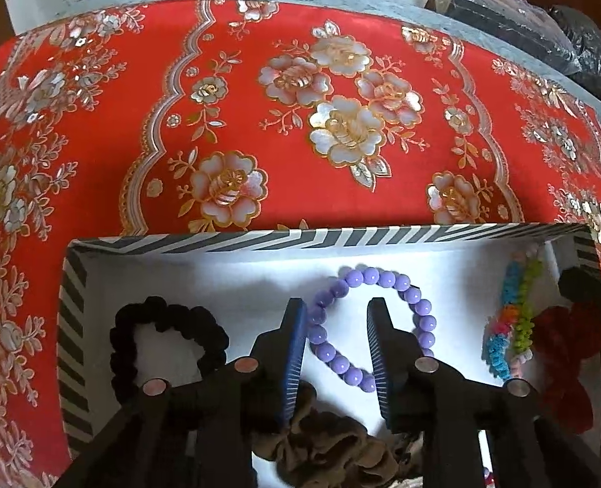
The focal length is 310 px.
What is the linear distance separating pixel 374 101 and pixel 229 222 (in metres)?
0.141

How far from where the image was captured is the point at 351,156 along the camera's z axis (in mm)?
188

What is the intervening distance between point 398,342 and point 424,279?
0.084m

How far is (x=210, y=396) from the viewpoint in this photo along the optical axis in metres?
0.071

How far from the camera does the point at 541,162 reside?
0.220 m

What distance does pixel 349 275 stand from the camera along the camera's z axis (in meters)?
0.154

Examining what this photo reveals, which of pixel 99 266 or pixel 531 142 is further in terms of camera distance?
pixel 531 142

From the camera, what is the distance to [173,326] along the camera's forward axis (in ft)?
0.444

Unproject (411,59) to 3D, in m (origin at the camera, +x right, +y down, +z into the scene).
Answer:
(0.100, -0.174, 0.236)

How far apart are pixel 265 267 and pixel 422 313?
87mm

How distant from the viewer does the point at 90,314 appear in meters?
0.121

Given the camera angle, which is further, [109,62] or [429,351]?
[109,62]

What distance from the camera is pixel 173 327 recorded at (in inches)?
5.39

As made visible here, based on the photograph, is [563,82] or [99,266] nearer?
[99,266]

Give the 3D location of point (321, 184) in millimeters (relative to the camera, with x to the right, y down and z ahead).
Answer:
(12, -35, 179)

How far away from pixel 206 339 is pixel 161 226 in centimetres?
6.9

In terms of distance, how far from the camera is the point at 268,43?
8.58 inches

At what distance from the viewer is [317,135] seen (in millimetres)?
190

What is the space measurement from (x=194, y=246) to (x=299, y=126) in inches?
4.32

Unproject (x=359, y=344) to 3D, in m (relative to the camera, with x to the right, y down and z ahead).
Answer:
(0.028, 0.051, 0.146)

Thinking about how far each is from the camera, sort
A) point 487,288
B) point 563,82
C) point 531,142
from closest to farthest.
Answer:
1. point 487,288
2. point 531,142
3. point 563,82

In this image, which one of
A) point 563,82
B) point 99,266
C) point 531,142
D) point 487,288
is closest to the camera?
point 99,266

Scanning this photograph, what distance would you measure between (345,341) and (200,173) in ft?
0.407
